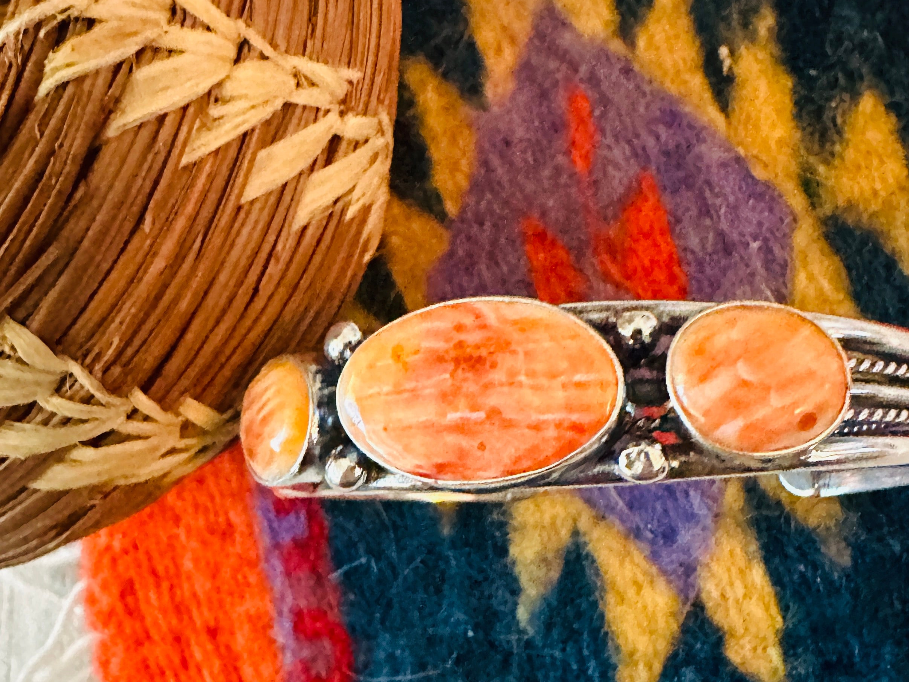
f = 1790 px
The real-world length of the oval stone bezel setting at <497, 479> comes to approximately 2.4 cm.
